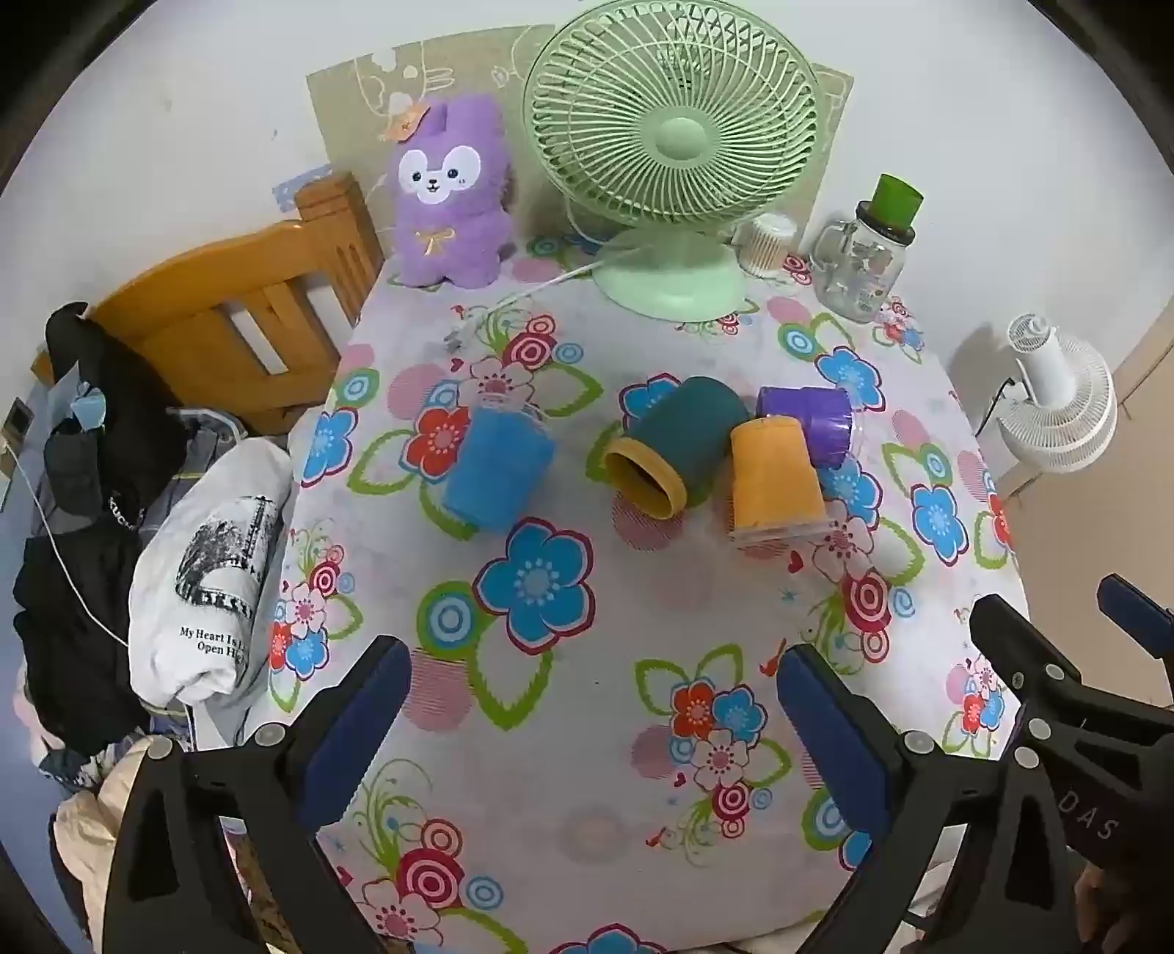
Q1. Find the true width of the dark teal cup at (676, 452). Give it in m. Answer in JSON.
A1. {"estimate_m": 0.072}

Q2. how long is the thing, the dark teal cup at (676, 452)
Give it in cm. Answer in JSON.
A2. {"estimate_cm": 11.6}

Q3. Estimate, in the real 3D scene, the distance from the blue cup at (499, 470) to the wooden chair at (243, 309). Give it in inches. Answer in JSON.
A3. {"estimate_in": 23.7}

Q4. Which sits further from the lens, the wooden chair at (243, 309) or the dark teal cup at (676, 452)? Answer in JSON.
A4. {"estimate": "wooden chair"}

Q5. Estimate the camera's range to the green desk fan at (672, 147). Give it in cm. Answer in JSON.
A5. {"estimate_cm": 22.4}

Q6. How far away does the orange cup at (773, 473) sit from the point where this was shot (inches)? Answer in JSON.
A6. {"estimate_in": 11.0}

